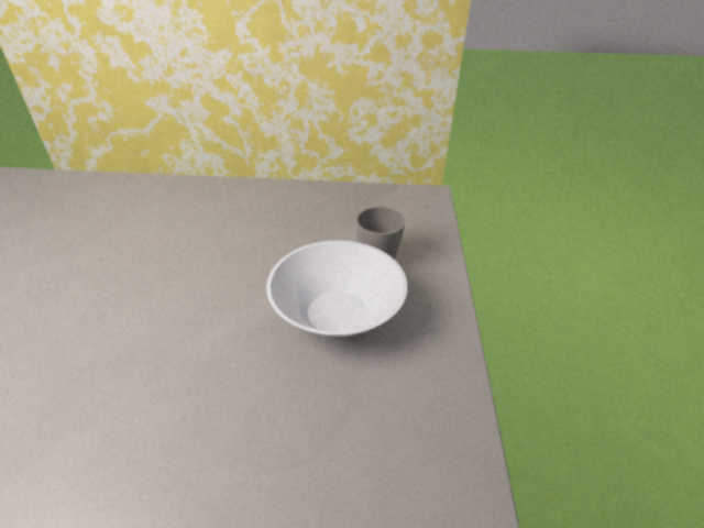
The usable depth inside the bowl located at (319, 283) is 5.2cm.
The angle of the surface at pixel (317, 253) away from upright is 37°.
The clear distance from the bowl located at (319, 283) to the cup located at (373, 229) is 0.6cm.
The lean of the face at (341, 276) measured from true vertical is 42°.
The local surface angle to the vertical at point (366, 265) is 40°.
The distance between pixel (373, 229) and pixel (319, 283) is 12.5cm.
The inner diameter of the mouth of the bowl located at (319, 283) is 16.3cm.
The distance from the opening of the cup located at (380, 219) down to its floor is 7.1cm.
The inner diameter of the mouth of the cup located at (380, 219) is 6.4cm.
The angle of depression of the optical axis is 39°.
